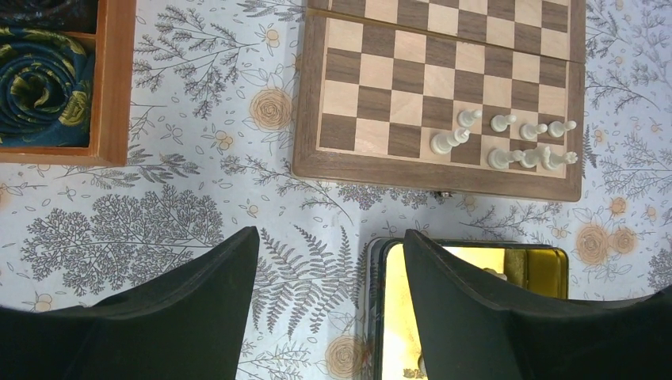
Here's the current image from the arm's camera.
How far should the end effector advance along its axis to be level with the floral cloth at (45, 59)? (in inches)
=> About 5.9 inches.
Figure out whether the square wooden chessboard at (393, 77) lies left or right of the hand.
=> Right.
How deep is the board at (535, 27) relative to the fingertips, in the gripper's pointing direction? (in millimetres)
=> About 268 millimetres.
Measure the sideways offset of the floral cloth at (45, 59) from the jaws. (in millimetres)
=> Left by 210 millimetres.
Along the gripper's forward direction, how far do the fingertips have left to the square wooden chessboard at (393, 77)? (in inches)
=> About 7.8 inches.
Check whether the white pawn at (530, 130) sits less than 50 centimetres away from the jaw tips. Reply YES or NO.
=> YES.
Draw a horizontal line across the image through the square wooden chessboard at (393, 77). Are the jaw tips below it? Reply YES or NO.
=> YES.
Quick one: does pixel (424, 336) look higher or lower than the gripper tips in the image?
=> Lower.
